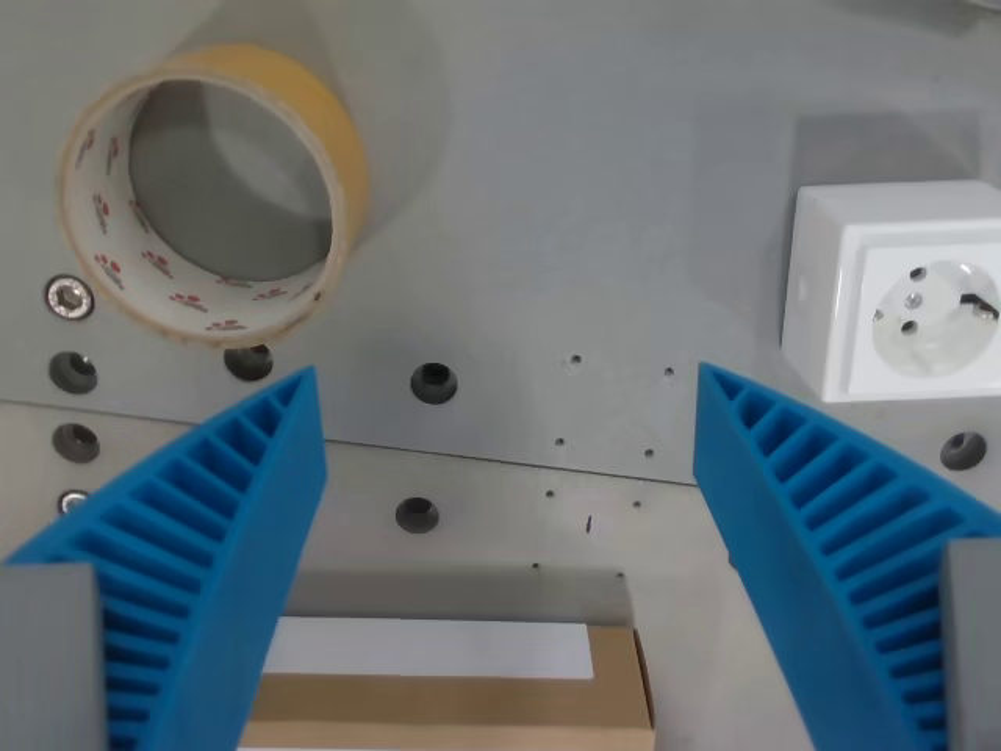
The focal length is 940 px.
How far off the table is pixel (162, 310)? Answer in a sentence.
Relative to the table, the height of pixel (162, 310) is 0.044 m.
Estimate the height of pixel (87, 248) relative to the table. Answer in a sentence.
Relative to the table, the height of pixel (87, 248) is 0.046 m.
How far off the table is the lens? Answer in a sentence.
The camera is 0.326 m above the table.
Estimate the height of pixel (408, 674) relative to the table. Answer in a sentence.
Relative to the table, the height of pixel (408, 674) is 0.037 m.
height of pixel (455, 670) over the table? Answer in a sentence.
Pixel (455, 670) is 0.034 m above the table.
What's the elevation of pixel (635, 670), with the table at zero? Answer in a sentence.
Relative to the table, the height of pixel (635, 670) is 0.032 m.
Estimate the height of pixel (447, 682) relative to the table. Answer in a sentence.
Relative to the table, the height of pixel (447, 682) is 0.040 m.
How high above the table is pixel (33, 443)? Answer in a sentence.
Pixel (33, 443) is 0.000 m above the table.
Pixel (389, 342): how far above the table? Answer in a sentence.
Pixel (389, 342) is 0.000 m above the table.
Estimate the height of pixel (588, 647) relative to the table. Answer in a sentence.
Measured up from the table, pixel (588, 647) is at 0.019 m.
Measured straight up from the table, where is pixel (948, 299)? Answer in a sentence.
Relative to the table, the height of pixel (948, 299) is 0.032 m.
